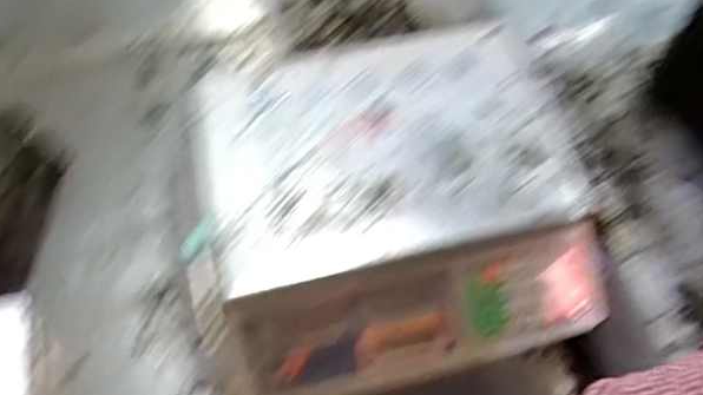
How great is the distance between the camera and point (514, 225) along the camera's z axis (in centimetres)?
57.2

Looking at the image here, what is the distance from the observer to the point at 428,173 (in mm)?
581

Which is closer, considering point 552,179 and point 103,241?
point 552,179

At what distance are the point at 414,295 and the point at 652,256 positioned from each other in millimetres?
254

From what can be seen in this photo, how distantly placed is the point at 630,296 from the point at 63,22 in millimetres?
985

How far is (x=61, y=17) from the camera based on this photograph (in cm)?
114.7

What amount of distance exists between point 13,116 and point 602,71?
0.716m

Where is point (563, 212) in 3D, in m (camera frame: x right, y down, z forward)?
(0.188, 0.014, 0.578)

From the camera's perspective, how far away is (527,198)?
0.579 meters

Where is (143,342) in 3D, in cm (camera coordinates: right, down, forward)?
(-23.6, 16.6, 79.4)

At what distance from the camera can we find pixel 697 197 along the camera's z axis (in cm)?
66.6

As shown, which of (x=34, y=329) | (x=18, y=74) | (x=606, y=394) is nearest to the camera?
(x=606, y=394)

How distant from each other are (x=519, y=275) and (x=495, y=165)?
0.099 m

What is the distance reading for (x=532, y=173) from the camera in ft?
1.925

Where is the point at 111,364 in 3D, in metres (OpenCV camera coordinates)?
(-0.270, 0.190, 0.792)

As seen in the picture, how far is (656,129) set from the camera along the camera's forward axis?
0.702m

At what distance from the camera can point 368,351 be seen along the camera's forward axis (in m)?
0.581

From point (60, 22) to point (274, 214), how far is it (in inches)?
29.89

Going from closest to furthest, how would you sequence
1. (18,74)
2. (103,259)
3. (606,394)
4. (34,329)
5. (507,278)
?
(606,394)
(507,278)
(34,329)
(103,259)
(18,74)

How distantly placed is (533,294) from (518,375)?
0.704 ft

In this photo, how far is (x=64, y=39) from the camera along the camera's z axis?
1136mm

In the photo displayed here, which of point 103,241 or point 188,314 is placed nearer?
point 188,314
